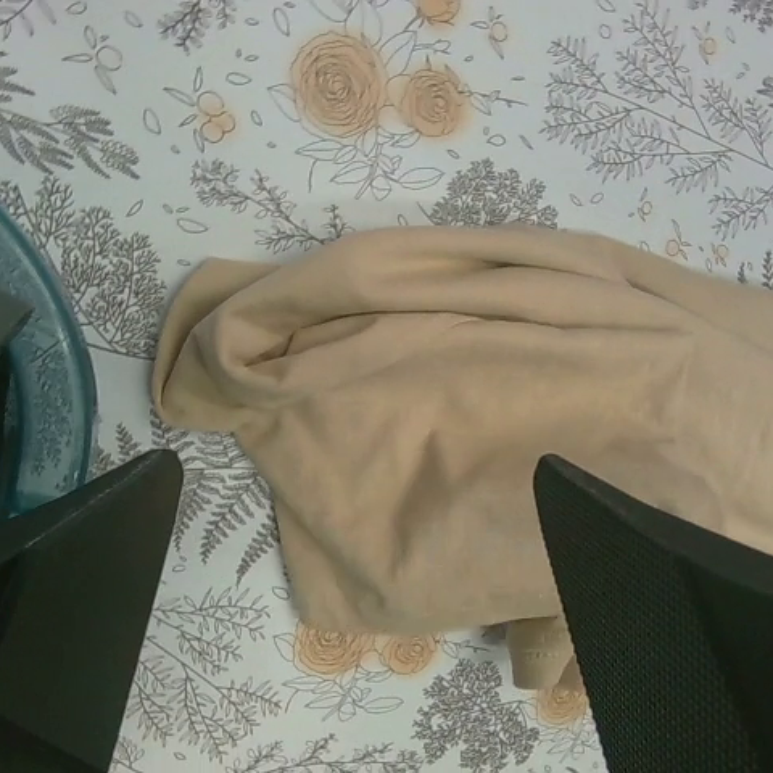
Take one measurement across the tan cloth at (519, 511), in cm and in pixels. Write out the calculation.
Physical size ≈ 21.0 cm
Edge pixels: (519, 229), (519, 683)
Size in the image = 683 − 229 = 454 px
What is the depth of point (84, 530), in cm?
10.1
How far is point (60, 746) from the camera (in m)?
0.094
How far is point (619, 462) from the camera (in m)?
0.287
